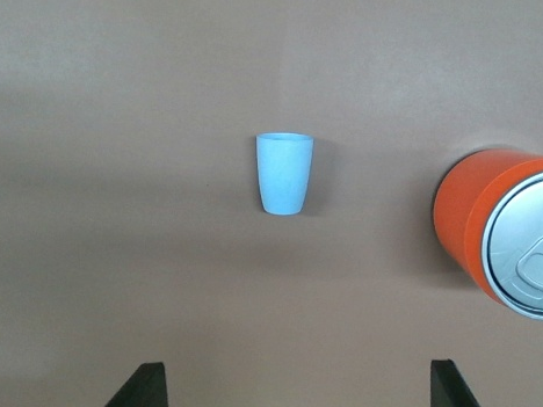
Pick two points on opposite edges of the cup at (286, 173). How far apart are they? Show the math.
Real size ≈ 6.7 cm
Endpoints: (259, 173), (309, 173)
Apparent size = 309 - 259 = 50 px
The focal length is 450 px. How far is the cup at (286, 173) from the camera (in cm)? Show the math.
Distance from the camera = focal length * real size / apparent size = 450 * 6.7 / 50 = 60.3 cm
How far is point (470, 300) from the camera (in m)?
0.69
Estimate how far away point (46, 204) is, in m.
0.68
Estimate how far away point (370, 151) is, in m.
0.65
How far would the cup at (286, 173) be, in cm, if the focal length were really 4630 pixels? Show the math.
Distance from the camera = focal length * real size / apparent size = 4630 * 6.7 / 50 = 620.4 cm
